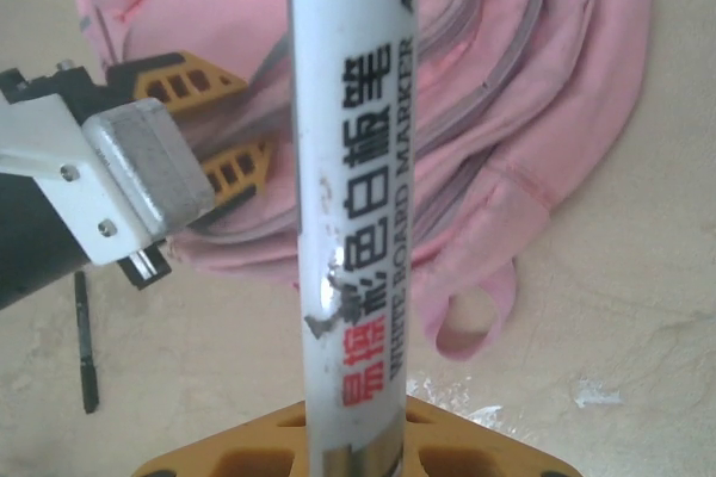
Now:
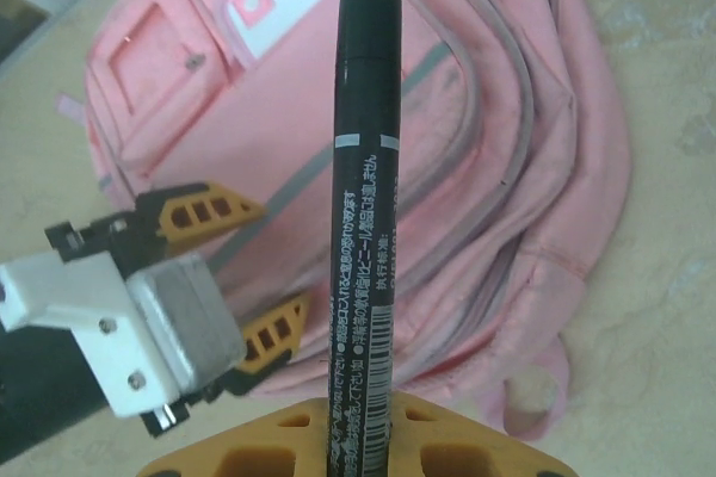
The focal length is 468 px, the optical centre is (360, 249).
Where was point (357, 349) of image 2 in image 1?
moved
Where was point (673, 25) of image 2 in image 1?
out of view
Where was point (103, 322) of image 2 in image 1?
moved
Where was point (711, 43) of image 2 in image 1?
out of view
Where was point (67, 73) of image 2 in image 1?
out of view
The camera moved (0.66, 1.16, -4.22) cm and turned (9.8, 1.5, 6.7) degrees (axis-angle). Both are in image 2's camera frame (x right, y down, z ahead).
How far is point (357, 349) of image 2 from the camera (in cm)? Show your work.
Match in image 1: it moved, so can't triangulate
Depth ≈ 6.5 cm
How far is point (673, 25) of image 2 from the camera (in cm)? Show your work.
Match in image 1: out of view, so can't triangulate
Depth ≈ 26.0 cm
